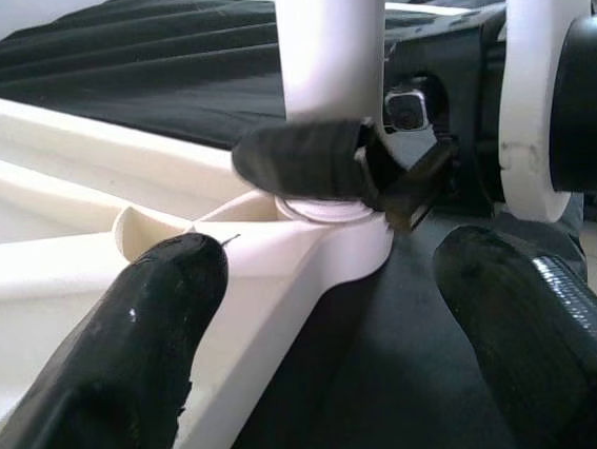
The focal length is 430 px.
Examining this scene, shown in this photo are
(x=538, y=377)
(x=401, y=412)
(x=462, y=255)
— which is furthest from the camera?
(x=401, y=412)

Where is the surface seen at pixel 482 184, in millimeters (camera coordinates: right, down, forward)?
(53, -11, 123)

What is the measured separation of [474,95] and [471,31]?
1.6cm

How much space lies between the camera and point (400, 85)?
131 millimetres

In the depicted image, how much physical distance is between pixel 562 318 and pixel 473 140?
0.068m

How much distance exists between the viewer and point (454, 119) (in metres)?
0.121

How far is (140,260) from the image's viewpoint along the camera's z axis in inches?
3.07

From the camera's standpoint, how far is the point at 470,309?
86mm

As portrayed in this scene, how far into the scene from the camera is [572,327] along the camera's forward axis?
0.199 ft

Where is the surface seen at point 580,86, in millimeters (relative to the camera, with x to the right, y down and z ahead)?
(65, -32, 99)

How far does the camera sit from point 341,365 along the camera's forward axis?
0.194m

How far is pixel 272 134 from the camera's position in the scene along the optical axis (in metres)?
0.141

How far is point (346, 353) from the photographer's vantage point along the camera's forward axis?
19.8cm

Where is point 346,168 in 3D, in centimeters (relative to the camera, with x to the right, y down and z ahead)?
(1.4, -1.6, 12.3)

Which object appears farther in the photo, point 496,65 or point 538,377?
point 496,65

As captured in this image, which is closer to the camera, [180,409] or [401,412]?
[180,409]

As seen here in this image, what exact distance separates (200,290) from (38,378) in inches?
1.21

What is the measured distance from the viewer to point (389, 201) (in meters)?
0.123

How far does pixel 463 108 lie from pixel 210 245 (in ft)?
0.254

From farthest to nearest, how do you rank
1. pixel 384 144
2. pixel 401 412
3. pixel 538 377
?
pixel 401 412
pixel 384 144
pixel 538 377

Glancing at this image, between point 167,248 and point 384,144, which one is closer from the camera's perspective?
point 167,248

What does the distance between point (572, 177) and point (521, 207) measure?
1.4cm
